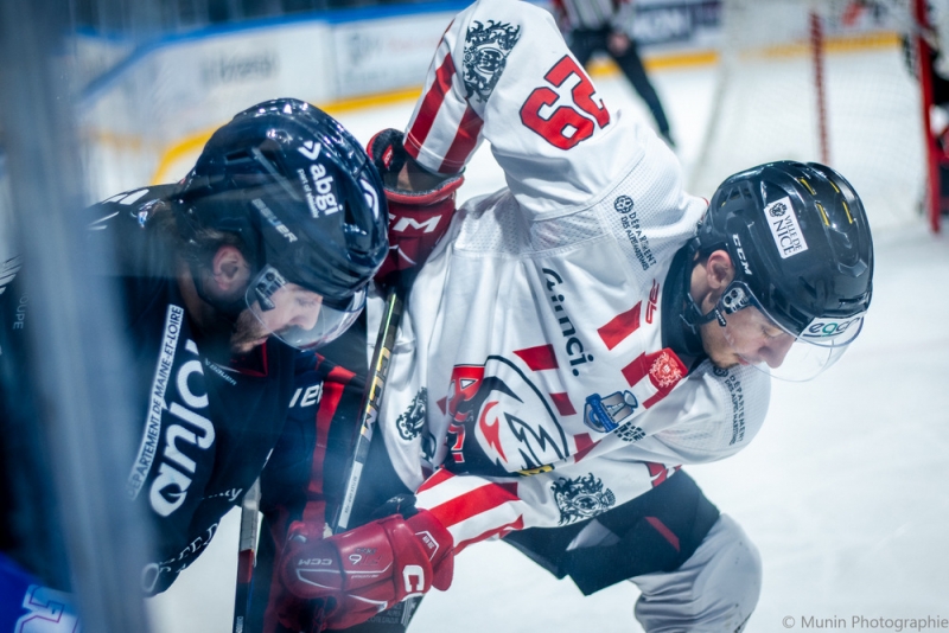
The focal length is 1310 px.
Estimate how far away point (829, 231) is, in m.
1.667
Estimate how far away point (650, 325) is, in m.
1.793
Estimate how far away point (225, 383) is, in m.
1.615
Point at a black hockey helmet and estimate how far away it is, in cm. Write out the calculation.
Location: (294, 208)
Endpoints: (237, 115), (358, 312)
Apparent size = √((358 − 237)² + (312 − 115)²) = 231 px
Physical size ≈ 26.7 cm
Distance = focal length × physical size ÷ apparent size = 1310 × 26.7 ÷ 231 = 151.4 cm
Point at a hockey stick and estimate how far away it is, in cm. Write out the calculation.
Location: (370, 404)
Endpoints: (337, 532), (399, 283)
Apparent size = √((399 − 337)² + (532 − 283)²) = 257 px
Physical size ≈ 36.5 cm
Distance = focal length × physical size ÷ apparent size = 1310 × 36.5 ÷ 257 = 186.1 cm
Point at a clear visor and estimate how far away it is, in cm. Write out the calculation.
Location: (782, 341)
Endpoints: (726, 323), (842, 353)
Apparent size = √((842 − 726)² + (353 − 323)²) = 120 px
Physical size ≈ 16.0 cm
Distance = focal length × physical size ÷ apparent size = 1310 × 16.0 ÷ 120 = 174.7 cm
